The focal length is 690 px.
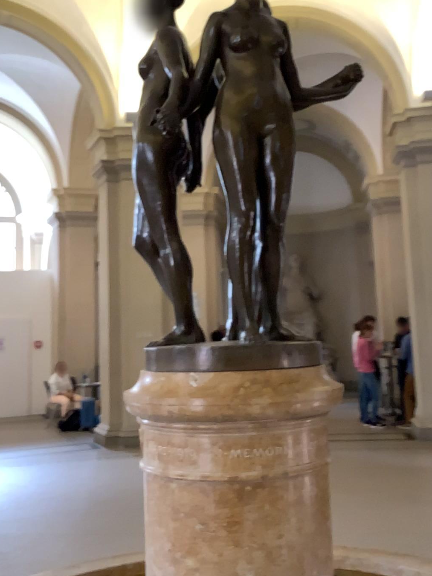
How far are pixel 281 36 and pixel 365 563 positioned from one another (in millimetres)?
1770

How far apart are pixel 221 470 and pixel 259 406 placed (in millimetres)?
163

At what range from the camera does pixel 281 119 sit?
5.26ft

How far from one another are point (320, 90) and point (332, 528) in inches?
64.0

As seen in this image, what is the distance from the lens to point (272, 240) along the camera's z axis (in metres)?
1.64

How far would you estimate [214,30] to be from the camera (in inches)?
64.7

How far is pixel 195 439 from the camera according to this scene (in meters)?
1.52

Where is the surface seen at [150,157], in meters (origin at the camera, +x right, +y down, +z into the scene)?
(-0.16, -0.32, 1.67)

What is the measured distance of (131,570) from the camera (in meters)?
2.50

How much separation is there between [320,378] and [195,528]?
42cm

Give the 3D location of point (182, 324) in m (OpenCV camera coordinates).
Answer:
(-0.08, 0.09, 1.69)

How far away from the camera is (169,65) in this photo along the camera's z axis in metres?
1.69

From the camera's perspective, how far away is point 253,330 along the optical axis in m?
1.65

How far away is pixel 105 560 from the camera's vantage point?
244 centimetres

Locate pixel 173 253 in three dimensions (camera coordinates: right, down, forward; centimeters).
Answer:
(-11, -8, 169)

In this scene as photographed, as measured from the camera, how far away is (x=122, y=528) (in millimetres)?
2814
